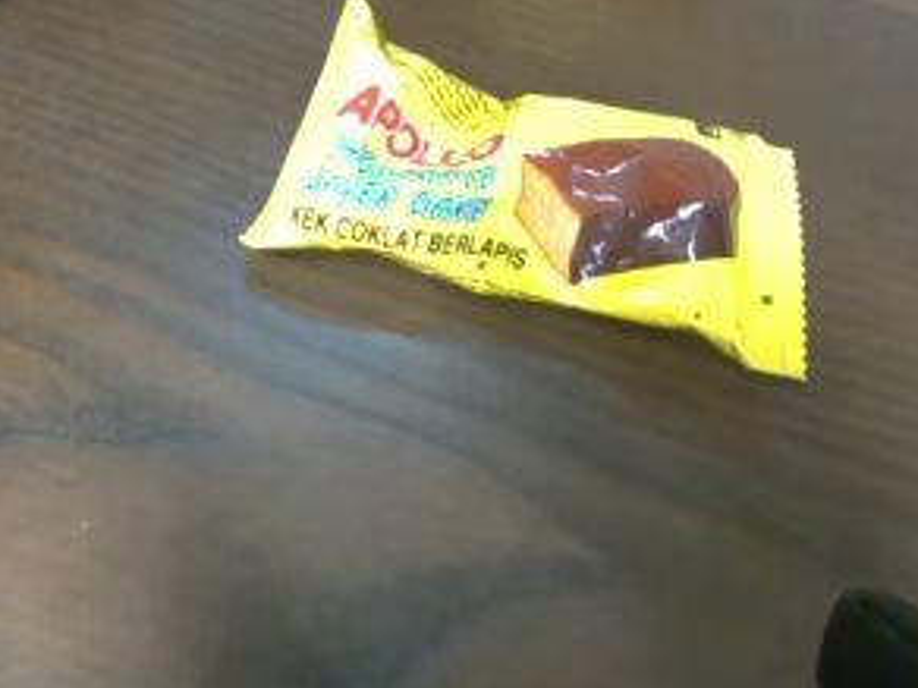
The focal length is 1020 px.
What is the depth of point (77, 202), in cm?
20.8
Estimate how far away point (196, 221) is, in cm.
21.0
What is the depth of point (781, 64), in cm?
25.5
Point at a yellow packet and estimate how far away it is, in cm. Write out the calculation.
Location: (617, 212)
Endpoints: (304, 121), (798, 242)
Size in the image = sqrt((798 - 304)^2 + (242 - 121)^2) = 509 px
Real size ≈ 10.2 cm
Distance = focal length * real size / size in the image = 1020 * 10.2 / 509 = 20.4 cm
